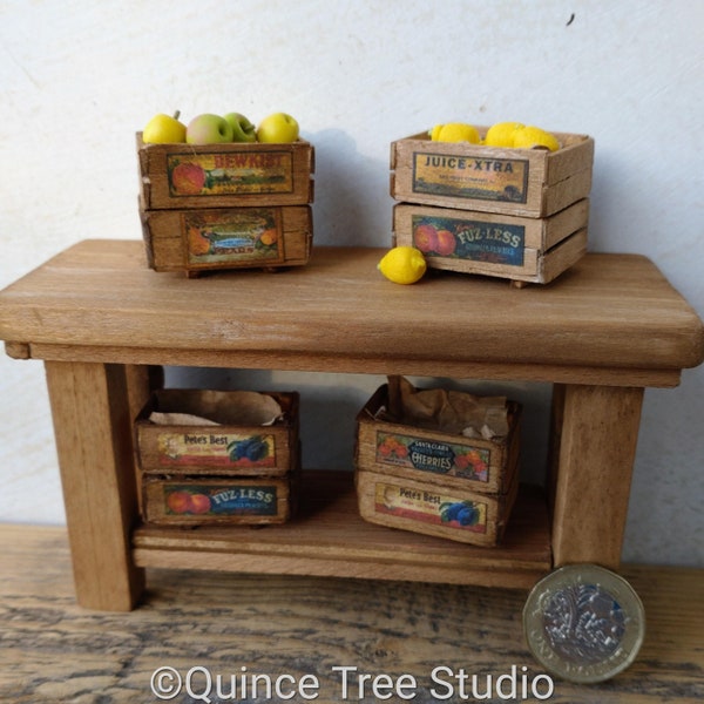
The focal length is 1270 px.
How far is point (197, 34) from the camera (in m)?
0.274
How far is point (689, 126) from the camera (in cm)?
26.9
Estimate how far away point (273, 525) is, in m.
0.275
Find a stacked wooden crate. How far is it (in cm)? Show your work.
Position in the image: (494, 205)
Opposite edges: (391, 194), (588, 215)
Apparent span = sqrt((588 - 391)^2 + (215 - 194)^2) = 198 px
True span: about 3.9 cm
Depth = focal length * true span / apparent span = 1270 * 3.9 / 198 = 25.0 cm
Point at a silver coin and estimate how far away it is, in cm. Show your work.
Position in the image: (583, 623)
Opposite edges: (527, 601), (640, 645)
Apparent span = sqrt((640 - 527)^2 + (645 - 601)^2) = 121 px
True span: about 2.5 cm
Depth = focal length * true span / apparent span = 1270 * 2.5 / 121 = 26.2 cm
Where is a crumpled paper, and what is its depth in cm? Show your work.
Position in the image: (216, 408)
Opposite edges: (153, 411), (282, 410)
Apparent span = sqrt((282 - 153)^2 + (411 - 410)^2) = 129 px
True span: about 2.8 cm
Depth = focal length * true span / apparent span = 1270 * 2.8 / 129 = 27.6 cm
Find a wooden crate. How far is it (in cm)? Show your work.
Position in the image: (492, 176)
Opposite edges: (391, 174), (590, 178)
Apparent span = sqrt((590 - 391)^2 + (178 - 174)^2) = 199 px
True span: about 3.9 cm
Depth = focal length * true span / apparent span = 1270 * 3.9 / 199 = 24.9 cm
